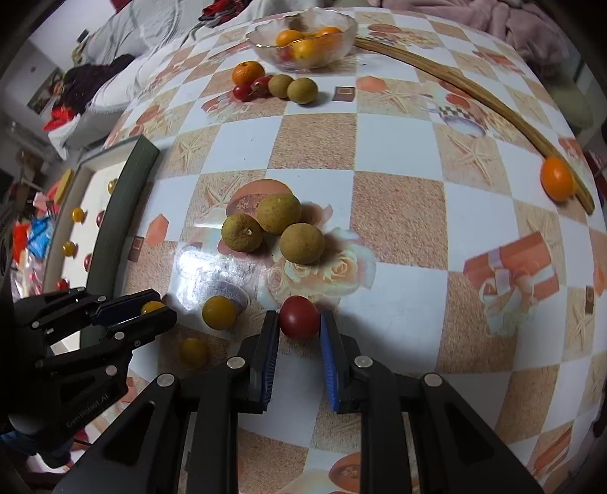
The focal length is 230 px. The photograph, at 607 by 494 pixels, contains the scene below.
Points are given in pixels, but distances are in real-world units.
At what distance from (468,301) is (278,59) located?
0.897 ft

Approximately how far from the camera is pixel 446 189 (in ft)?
0.440

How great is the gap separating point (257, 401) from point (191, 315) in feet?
0.369

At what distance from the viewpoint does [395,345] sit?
121 mm

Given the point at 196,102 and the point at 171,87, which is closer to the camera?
the point at 196,102

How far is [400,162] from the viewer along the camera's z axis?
14.7 cm

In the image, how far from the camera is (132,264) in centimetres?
18.5

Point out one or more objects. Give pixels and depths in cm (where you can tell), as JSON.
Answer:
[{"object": "bamboo stick", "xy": [474, 95]}, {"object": "small orange", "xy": [557, 179]}, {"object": "red cherry tomato", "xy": [299, 317], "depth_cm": 11.4}]

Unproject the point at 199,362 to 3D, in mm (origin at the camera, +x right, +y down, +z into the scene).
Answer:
(-65, 68, 134)

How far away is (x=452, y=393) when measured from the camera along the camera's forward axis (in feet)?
0.185

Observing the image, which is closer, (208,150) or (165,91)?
(208,150)

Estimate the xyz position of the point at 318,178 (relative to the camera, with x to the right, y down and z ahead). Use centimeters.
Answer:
(1.4, -5.7, 15.8)

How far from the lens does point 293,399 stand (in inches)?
4.98

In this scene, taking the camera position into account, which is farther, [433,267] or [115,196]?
[115,196]

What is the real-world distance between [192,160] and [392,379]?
23.0 cm

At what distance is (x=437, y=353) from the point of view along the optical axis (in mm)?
113

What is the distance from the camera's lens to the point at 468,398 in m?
0.099

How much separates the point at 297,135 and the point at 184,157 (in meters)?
0.119
